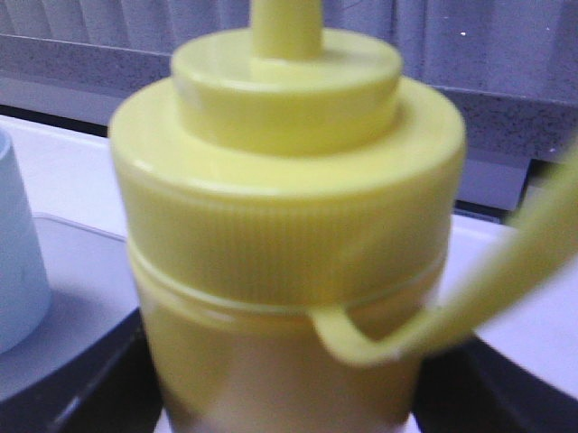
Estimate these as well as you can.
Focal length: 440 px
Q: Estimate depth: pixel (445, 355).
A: Around 0.086 metres
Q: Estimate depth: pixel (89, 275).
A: Around 0.237 metres
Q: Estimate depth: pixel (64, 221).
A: Around 0.284 metres
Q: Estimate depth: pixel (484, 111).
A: Around 0.290 metres
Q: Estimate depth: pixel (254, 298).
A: Around 0.064 metres
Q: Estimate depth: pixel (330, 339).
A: Around 0.067 metres
